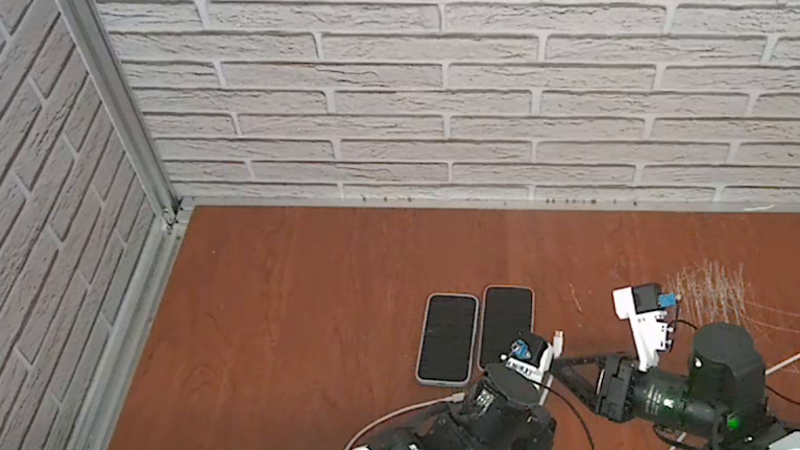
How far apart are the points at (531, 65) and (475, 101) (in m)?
0.102
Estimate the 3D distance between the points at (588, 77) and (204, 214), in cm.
64.6
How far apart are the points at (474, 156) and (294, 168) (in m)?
0.290
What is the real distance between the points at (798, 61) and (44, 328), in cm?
106.3
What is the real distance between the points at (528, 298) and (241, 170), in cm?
51.1
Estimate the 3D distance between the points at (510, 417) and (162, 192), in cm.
82.9
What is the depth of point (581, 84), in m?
1.090
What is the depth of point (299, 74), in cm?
108.3
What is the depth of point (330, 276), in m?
1.145
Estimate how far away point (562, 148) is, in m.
1.176
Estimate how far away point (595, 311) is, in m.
1.111
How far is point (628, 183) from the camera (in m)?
1.240
